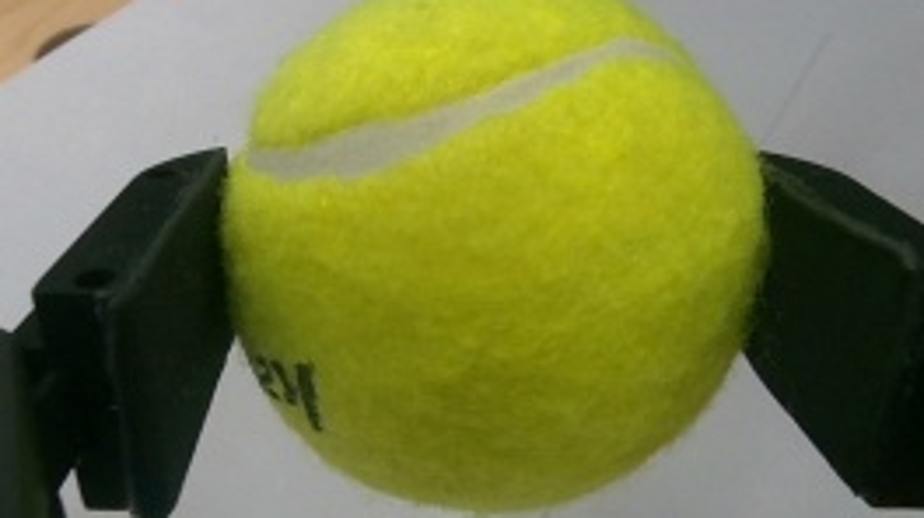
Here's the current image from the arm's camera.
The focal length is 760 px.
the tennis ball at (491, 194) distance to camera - 80 mm
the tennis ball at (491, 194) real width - 66 mm
